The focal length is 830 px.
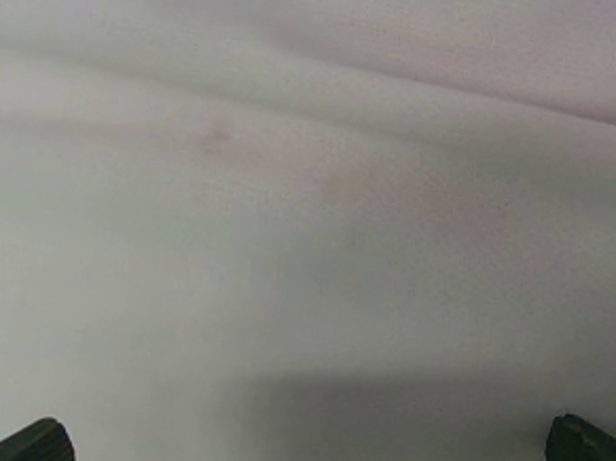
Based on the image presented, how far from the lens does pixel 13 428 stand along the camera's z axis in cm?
20.7

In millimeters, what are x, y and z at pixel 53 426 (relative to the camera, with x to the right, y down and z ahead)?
(-44, 34, 144)

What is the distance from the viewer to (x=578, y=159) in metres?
0.141

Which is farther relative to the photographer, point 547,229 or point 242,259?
point 242,259

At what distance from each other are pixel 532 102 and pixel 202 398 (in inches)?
3.65

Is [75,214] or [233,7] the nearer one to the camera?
[233,7]

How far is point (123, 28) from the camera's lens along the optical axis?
18.3 cm

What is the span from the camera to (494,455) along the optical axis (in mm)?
151

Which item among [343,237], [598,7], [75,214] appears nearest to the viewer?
[598,7]

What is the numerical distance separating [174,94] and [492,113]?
0.221 ft

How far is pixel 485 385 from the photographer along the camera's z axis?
0.151m

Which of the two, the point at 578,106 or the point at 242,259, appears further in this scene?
the point at 242,259

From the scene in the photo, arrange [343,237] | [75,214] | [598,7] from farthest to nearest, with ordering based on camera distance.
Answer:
[75,214]
[343,237]
[598,7]

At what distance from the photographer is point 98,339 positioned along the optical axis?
0.633 ft

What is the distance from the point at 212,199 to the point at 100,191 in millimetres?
30

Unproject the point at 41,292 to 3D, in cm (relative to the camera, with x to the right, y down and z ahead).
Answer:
(-6.3, 1.5, 20.0)

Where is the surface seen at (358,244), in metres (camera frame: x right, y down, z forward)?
(0.010, 0.003, 0.161)

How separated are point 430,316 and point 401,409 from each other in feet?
0.065

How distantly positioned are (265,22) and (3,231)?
0.085m

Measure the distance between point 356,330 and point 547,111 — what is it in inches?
2.14

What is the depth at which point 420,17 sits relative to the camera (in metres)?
0.152

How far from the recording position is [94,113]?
7.40 inches

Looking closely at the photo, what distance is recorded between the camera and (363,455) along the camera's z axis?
164mm
